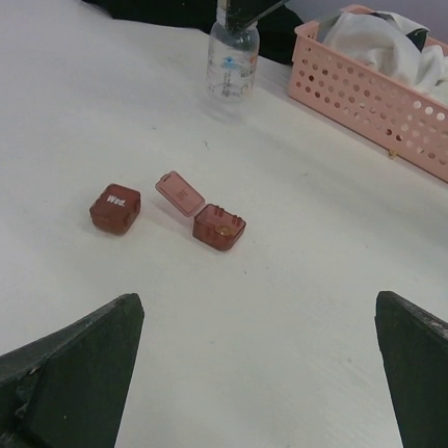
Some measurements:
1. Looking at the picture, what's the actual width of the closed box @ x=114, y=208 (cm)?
About 3.3 cm.
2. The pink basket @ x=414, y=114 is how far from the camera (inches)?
About 18.4 in.
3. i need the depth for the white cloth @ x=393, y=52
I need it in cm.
About 46.5 cm.
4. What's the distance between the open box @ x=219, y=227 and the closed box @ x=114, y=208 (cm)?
About 8.4 cm.
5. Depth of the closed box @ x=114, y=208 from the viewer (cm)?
About 31.8 cm.
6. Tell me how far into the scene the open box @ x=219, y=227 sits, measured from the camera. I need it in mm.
About 332 mm.
